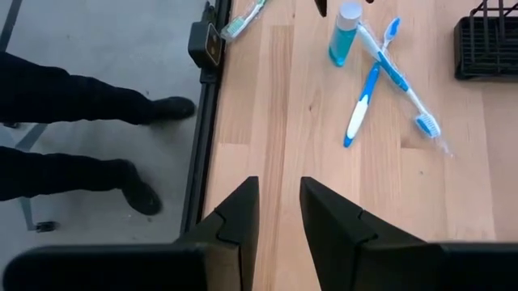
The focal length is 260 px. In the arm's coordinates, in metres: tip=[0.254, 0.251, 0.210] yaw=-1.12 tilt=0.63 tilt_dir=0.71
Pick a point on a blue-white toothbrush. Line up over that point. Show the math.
Blue-white toothbrush: at (391, 31)
Spot straight below the gripper: (299, 201)
Gap right in the picture ≈ 0.127 m
Gap up in the picture ≈ 0.217 m
Picture right, in the arm's axes = (cos(yaw), sin(yaw)) = (cos(-1.12), sin(-1.12)) = (0.436, -0.900)
Picture up, in the arm's axes = (-sin(yaw), cos(yaw)) = (0.900, 0.436)
Move = gap right × picture right + gap up × picture up = 0.127 × (0.436, -0.900) + 0.217 × (0.900, 0.436) = (0.251, -0.020) m
Goal = tip + move = (0.254, 0.251) + (0.251, -0.020) = (0.505, 0.231) m
Length of the move = √(0.251² + (-0.020)²) = 0.252 m
Already lined up (within 0.02 m)? 0.252 ≥ 0.02, so no
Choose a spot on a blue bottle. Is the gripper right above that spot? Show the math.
Blue bottle: at (350, 14)
Spot straight below the gripper: (299, 201)
Gap right in the picture ≈ 0.060 m
Gap up in the picture ≈ 0.184 m
Picture right, in the arm's axes = (cos(yaw), sin(yaw)) = (cos(-1.12), sin(-1.12)) = (0.436, -0.900)
Picture up, in the arm's axes = (-sin(yaw), cos(yaw)) = (0.900, 0.436)
Move = gap right × picture right + gap up × picture up = 0.060 × (0.436, -0.900) + 0.184 × (0.900, 0.436) = (0.192, 0.026) m
Goal = tip + move = (0.254, 0.251) + (0.192, 0.026) = (0.446, 0.277) m
Length of the move = √(0.192² + 0.026²) = 0.194 m
Lined up (within 0.02 m)? 0.194 ≥ 0.02, so no
